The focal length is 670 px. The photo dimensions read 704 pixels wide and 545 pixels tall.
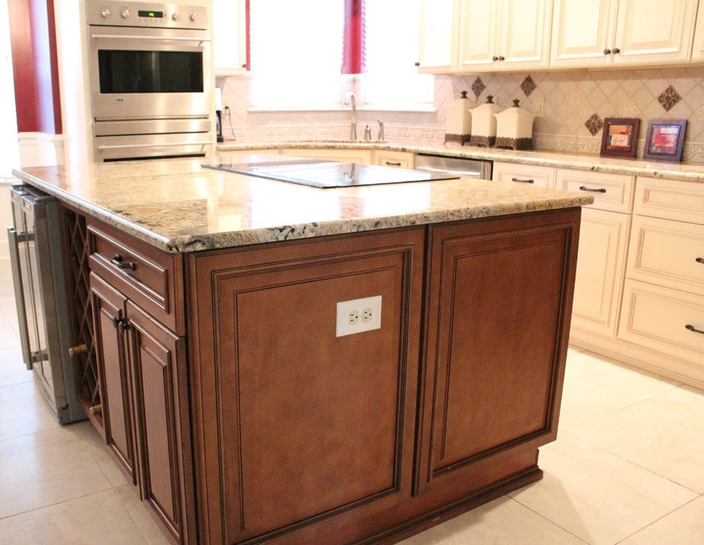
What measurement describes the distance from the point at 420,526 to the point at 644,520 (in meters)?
0.68

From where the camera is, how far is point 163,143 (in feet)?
14.0

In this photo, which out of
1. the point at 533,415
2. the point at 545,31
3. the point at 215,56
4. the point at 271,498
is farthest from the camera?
the point at 215,56

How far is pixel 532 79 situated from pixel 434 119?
3.17 feet

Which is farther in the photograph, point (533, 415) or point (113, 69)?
point (113, 69)

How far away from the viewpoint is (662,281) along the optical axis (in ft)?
9.90

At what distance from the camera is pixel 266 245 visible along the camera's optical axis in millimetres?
1417

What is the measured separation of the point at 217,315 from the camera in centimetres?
140

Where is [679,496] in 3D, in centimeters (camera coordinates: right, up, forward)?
(105, -71, 213)

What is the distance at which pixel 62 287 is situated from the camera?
93.7 inches

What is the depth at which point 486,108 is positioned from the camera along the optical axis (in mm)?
4344

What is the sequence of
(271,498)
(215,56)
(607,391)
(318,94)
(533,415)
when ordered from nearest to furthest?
(271,498), (533,415), (607,391), (215,56), (318,94)

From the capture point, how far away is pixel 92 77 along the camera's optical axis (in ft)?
13.0

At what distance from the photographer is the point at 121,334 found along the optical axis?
5.75ft

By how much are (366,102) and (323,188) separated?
12.3 feet

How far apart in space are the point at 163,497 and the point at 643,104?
3291 millimetres

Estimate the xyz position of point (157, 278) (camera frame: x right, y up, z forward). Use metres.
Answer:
(-0.42, -0.01, 1.45)

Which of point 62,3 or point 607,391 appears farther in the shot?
point 62,3

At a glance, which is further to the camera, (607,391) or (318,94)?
(318,94)

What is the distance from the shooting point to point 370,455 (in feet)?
5.73

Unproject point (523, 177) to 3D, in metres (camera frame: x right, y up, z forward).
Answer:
(0.92, 0.51, 3.57)

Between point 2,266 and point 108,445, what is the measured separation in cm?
317

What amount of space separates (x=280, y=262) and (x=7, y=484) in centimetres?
134
